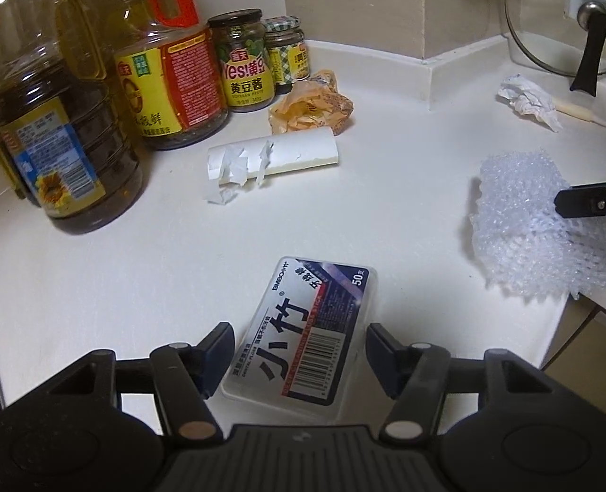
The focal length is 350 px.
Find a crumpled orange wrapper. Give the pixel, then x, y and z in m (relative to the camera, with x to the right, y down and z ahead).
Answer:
[310,106], at (0.007, -0.128, 0.307)

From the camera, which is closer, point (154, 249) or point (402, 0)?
point (154, 249)

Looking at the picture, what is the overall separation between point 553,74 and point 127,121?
69.7 centimetres

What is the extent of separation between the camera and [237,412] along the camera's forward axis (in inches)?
6.25

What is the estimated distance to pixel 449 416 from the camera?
143mm

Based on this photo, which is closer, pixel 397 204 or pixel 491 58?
pixel 397 204

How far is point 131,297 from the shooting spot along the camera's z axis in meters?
0.222

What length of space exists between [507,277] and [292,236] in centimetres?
14.5

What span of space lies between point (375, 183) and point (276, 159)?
0.082 meters

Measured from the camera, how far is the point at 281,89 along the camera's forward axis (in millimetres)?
431

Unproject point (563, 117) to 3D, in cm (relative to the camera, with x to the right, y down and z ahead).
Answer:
(34.5, -17.0, 35.1)

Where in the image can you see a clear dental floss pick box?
(306, 333)

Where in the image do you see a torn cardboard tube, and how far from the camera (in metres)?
(272, 160), 0.280 metres

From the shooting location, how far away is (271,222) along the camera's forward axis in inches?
10.19

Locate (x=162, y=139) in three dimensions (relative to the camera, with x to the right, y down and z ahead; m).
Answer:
(-0.151, -0.116, 0.349)

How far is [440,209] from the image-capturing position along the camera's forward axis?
24.9cm

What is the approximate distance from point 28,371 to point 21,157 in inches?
6.62

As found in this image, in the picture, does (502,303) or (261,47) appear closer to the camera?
(502,303)

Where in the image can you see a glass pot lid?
(580, 12)

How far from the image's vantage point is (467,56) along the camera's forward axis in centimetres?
37.7

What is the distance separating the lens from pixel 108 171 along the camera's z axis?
26.4 centimetres

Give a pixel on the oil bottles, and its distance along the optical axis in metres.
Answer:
[55, 134], 0.211 metres
